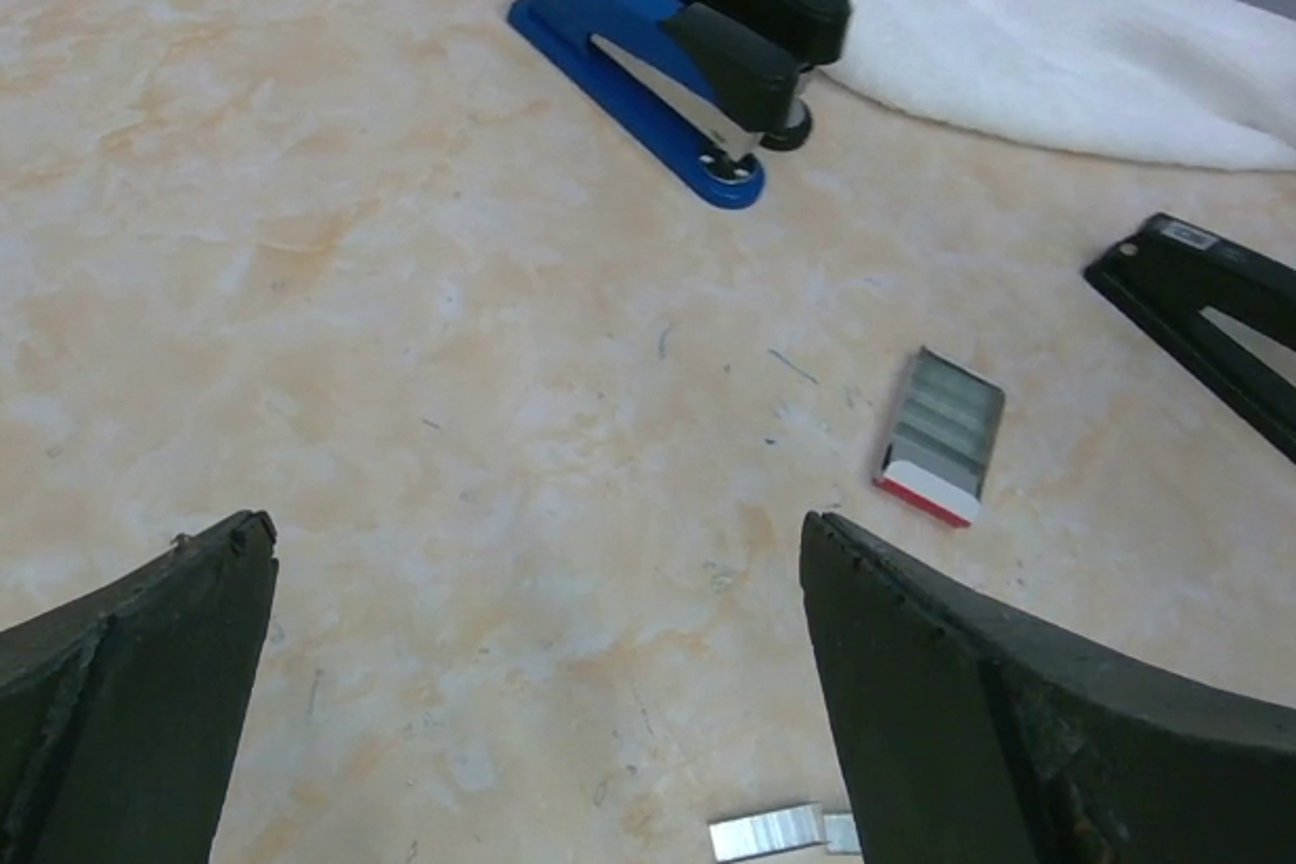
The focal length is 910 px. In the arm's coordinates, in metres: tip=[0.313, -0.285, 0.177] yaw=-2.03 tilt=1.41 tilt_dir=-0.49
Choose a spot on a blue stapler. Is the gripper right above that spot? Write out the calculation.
Blue stapler: at (688, 30)
Going straight down, the gripper lands at: (458, 739)
Error right in the picture ≈ 0.079 m
Error up in the picture ≈ 0.272 m
Picture right, in the arm's axes = (cos(yaw), sin(yaw)) = (cos(-2.03), sin(-2.03)) = (-0.443, -0.896)
Picture up, in the arm's axes = (-sin(yaw), cos(yaw)) = (0.896, -0.443)
Move = error right × picture right + error up × picture up = 0.079 × (-0.443, -0.896) + 0.272 × (0.896, -0.443) = (0.209, -0.191) m
New position = tip + move = (0.313, -0.285) + (0.209, -0.191) = (0.522, -0.476) m
Length of the move = √(0.209² + (-0.191)²) = 0.283 m
Lined up (within 0.02 m)? 0.283 ≥ 0.02, so no
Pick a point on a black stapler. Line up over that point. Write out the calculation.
Black stapler: at (1234, 309)
Going straight down, the gripper lands at: (458, 739)
Error right in the picture ≈ 0.329 m
Error up in the picture ≈ 0.183 m
Picture right, in the arm's axes = (cos(yaw), sin(yaw)) = (cos(-2.03), sin(-2.03)) = (-0.443, -0.896)
Picture up, in the arm's axes = (-sin(yaw), cos(yaw)) = (0.896, -0.443)
Move = error right × picture right + error up × picture up = 0.329 × (-0.443, -0.896) + 0.183 × (0.896, -0.443) = (0.018, -0.376) m
New position = tip + move = (0.313, -0.285) + (0.018, -0.376) = (0.331, -0.661) m
Length of the move = √(0.018² + (-0.376)²) = 0.376 m
Lined up before the move (within 0.02 m)? 0.376 ≥ 0.02, so no
